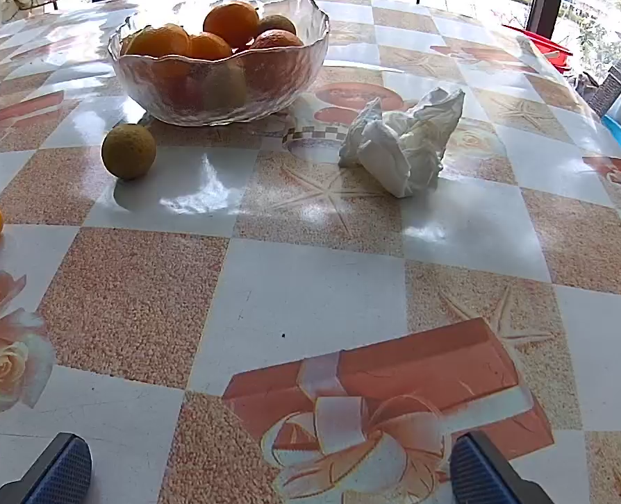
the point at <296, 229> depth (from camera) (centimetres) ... 16.6
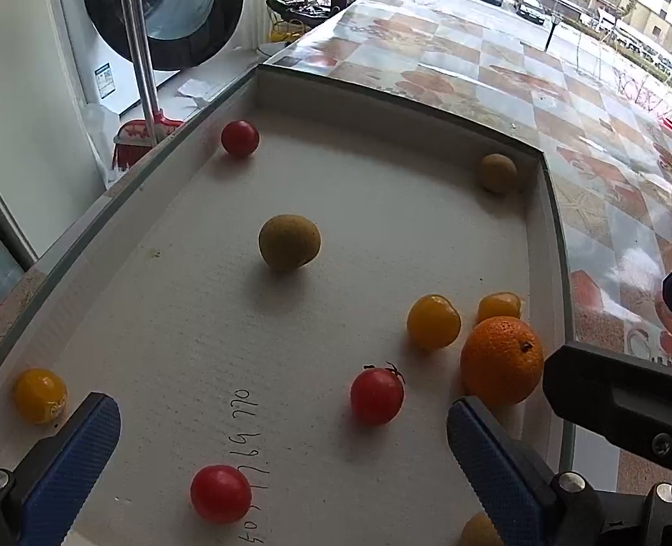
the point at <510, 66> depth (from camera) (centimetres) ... 38.1
